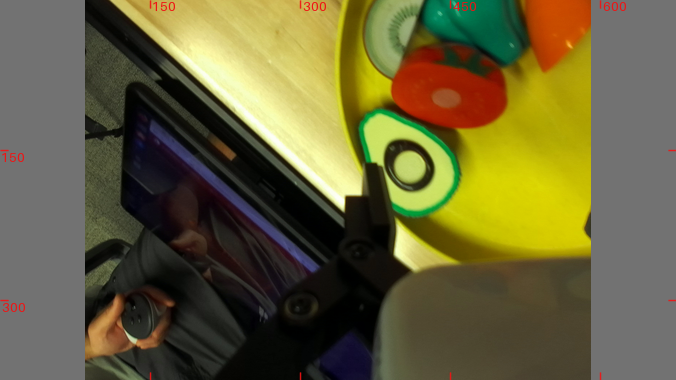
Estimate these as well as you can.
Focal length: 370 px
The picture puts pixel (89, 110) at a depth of 125 cm.
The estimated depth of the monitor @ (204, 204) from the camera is 29 cm.
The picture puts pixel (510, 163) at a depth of 23 cm.
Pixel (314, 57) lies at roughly 23 cm from the camera.
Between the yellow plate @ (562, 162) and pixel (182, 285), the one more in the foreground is the yellow plate @ (562, 162).
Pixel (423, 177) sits 22 cm from the camera.
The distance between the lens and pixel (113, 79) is 119 cm.
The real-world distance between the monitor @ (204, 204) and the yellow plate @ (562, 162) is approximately 25 cm.
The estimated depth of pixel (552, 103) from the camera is 22 cm.
